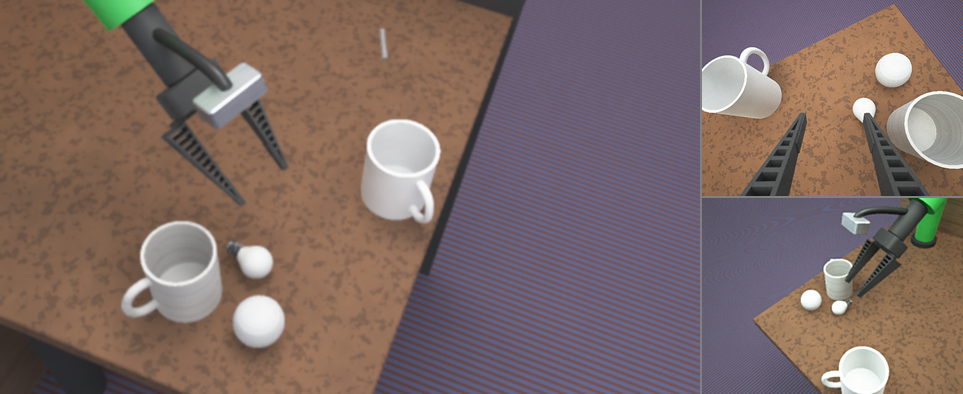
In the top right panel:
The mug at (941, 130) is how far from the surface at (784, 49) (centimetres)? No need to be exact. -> 146 centimetres
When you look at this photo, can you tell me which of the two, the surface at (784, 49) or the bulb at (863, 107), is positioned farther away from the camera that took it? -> The surface at (784, 49)
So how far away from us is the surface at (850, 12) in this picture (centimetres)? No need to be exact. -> 136 centimetres
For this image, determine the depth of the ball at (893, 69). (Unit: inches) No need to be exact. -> 8 inches
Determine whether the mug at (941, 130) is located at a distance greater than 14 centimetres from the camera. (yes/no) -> Yes
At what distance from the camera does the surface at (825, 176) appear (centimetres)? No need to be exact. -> 23 centimetres
